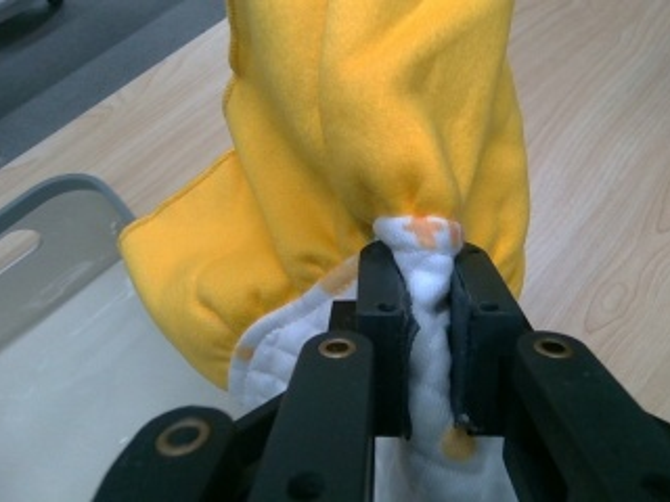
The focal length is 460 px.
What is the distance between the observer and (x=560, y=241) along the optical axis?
0.316 m

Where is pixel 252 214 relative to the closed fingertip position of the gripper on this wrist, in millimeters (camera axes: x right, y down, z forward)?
(-49, -21, 55)

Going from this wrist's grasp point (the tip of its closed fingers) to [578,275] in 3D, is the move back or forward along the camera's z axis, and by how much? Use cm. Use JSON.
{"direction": "forward", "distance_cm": 19.0}

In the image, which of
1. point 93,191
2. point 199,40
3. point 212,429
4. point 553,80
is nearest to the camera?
point 212,429

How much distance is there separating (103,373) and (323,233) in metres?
0.272

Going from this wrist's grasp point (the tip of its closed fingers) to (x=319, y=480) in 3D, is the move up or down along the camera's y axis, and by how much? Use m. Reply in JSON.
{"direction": "down", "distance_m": 0.017}

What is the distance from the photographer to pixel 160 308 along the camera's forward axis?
17.0 centimetres

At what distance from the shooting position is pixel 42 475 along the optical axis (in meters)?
0.302

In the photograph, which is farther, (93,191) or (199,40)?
(199,40)

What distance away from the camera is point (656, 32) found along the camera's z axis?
0.391 metres

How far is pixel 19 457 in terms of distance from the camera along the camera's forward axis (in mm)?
310

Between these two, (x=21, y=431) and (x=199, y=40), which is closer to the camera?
(x=21, y=431)

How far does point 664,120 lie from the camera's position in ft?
1.142

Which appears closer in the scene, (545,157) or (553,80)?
(545,157)

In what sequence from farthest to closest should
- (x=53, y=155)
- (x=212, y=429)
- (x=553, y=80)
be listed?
1. (x=53, y=155)
2. (x=553, y=80)
3. (x=212, y=429)

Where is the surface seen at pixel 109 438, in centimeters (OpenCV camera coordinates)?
(-14.5, 12.2, 30.6)

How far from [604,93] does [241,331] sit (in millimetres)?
378

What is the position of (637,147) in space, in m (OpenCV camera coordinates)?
(0.240, -0.082, 0.340)

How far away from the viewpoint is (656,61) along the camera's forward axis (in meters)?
0.377

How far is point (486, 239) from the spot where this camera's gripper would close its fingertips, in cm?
3.1

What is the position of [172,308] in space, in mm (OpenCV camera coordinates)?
(-57, 20, 165)

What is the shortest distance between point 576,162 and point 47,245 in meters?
0.390

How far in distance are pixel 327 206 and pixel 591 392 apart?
0.252 feet

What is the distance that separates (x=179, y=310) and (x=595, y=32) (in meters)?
0.444

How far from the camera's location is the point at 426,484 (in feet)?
0.270

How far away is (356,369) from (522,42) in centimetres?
44.0

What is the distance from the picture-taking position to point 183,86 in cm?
45.6
